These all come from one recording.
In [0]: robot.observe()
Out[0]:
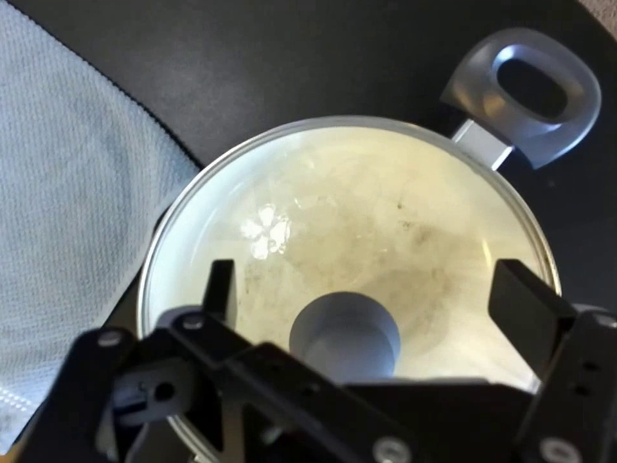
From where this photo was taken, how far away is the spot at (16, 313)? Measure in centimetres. 38.4 cm
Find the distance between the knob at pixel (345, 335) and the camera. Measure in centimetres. 26.0 cm
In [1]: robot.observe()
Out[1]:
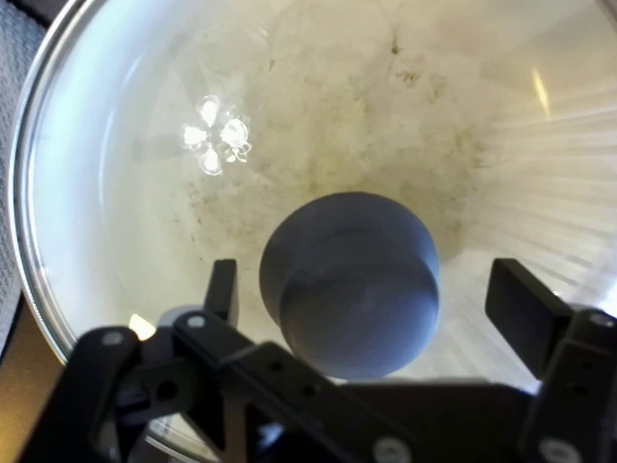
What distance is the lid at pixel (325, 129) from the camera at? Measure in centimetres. 25.1 cm
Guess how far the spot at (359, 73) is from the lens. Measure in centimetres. 24.0 cm
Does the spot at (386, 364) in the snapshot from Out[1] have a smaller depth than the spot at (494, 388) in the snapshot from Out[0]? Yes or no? no
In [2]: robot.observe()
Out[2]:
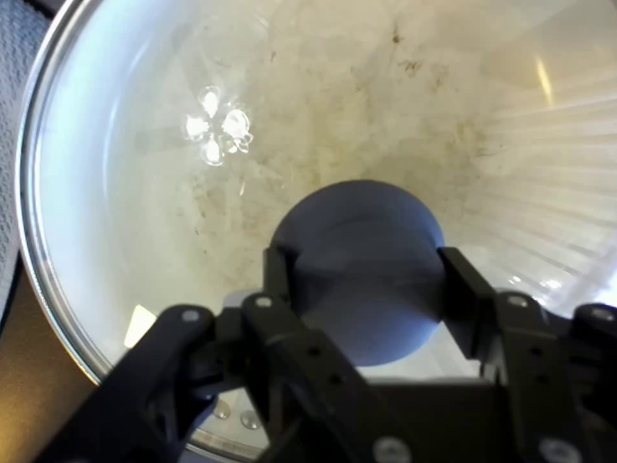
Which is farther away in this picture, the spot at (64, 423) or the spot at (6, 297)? the spot at (64, 423)
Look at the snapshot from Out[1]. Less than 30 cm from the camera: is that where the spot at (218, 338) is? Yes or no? yes
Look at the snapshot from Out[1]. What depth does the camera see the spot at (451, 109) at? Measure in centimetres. 25.0 cm
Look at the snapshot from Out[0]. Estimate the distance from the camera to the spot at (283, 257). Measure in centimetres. 37.3 cm
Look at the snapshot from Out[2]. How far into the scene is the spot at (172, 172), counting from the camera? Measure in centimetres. 25.8 cm
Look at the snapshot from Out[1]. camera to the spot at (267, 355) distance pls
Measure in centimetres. 9.5 cm
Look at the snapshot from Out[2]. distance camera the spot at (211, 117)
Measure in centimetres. 24.9 cm
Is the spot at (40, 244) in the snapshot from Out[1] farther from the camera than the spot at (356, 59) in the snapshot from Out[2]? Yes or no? no
